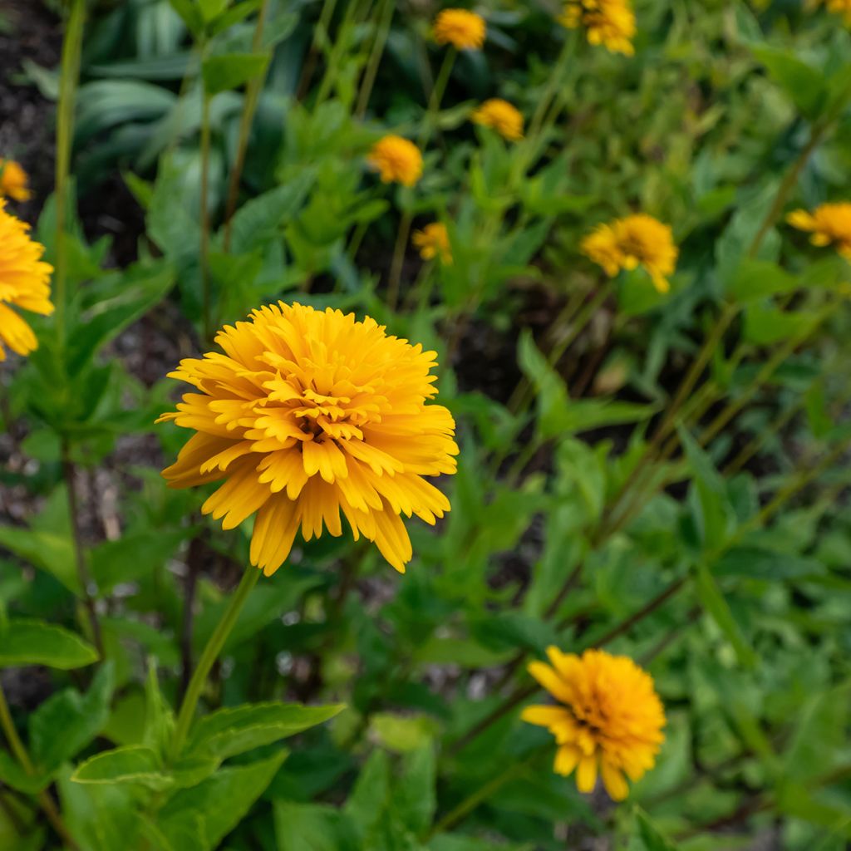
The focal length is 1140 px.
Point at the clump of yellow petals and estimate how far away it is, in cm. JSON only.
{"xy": [314, 430], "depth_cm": 28.0}
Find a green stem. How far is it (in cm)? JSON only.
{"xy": [210, 657], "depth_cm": 28.9}
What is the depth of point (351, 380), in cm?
28.1
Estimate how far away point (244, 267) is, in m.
0.416
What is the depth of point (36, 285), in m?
0.339
